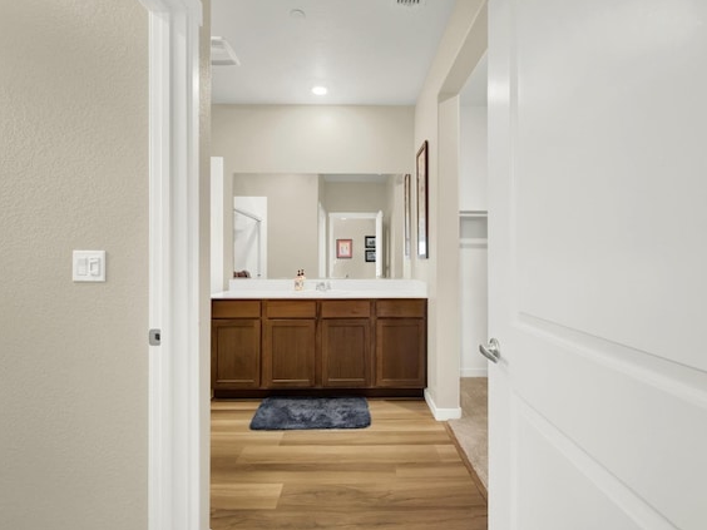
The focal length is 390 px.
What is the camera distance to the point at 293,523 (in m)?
1.67

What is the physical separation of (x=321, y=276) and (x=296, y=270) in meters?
0.24

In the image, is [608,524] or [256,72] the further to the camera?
[256,72]

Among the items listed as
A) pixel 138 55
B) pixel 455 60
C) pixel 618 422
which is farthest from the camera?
pixel 455 60

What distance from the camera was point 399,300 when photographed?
3154 millimetres

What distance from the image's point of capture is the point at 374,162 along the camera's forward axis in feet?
11.9

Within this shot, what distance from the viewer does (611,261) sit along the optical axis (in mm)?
651

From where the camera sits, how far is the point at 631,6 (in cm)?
61

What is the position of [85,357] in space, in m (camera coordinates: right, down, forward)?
(-0.87, 0.30, 1.27)

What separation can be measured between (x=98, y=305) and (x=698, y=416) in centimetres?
149

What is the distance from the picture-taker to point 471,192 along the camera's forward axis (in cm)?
357

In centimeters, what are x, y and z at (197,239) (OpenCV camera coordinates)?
(-51, -8, 129)

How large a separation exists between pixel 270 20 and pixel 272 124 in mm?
1289

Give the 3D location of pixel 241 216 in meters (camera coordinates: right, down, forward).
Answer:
(-1.06, -0.46, 3.67)

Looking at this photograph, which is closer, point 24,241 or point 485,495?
point 24,241

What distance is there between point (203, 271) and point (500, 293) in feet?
3.29

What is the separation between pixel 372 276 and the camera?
3.69 metres

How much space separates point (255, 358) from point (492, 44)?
8.93 ft

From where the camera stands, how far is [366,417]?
2753mm

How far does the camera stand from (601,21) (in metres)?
0.67

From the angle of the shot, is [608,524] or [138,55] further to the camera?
[138,55]

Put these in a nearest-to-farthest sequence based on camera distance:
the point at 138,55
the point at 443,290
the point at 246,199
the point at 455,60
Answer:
the point at 138,55 < the point at 455,60 < the point at 443,290 < the point at 246,199

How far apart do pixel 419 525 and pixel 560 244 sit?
143 centimetres
